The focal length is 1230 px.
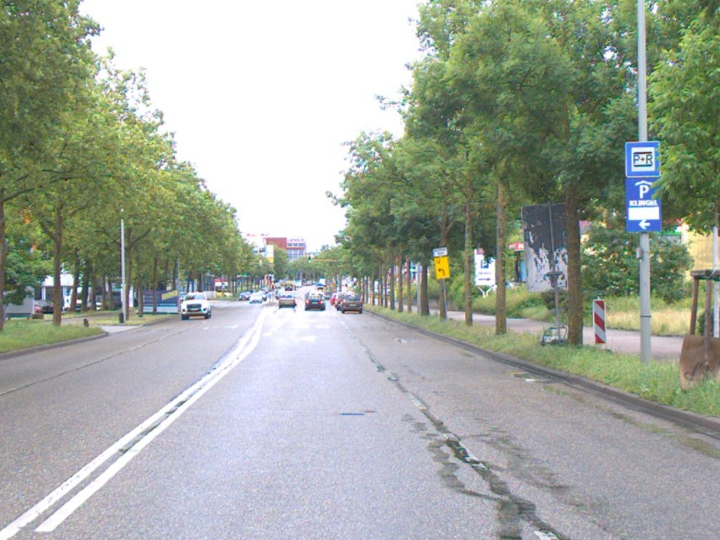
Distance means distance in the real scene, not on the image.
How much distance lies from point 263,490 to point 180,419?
18.3 feet

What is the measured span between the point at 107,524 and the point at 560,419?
27.9ft

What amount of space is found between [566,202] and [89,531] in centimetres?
2077

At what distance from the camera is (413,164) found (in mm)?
52332

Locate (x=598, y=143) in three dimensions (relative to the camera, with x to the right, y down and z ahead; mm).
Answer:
(4589, -2313, 23807)

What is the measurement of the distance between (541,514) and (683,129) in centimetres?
984

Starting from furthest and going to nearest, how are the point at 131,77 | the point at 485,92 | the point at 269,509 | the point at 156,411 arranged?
the point at 131,77 → the point at 485,92 → the point at 156,411 → the point at 269,509

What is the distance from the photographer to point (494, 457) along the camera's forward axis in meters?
11.8

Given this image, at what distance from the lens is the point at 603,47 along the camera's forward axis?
84.8 ft

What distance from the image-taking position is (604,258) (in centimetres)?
5433

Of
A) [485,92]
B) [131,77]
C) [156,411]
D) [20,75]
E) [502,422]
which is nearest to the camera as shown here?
[502,422]

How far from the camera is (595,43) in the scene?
25543mm

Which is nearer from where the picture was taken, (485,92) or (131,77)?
(485,92)

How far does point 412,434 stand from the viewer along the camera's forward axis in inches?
535

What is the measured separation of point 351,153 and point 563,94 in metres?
29.5

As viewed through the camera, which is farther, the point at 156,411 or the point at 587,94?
the point at 587,94

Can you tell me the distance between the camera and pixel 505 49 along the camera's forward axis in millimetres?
25518

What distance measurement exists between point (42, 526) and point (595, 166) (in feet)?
62.1

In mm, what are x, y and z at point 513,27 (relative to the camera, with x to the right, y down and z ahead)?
(3191, -4800, 25802)

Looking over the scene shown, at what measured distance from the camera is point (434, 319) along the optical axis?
183 feet

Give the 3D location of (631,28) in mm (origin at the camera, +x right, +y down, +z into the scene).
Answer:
(5400, -4586, 24762)

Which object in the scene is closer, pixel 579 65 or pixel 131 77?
pixel 579 65

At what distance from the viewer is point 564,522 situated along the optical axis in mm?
8554
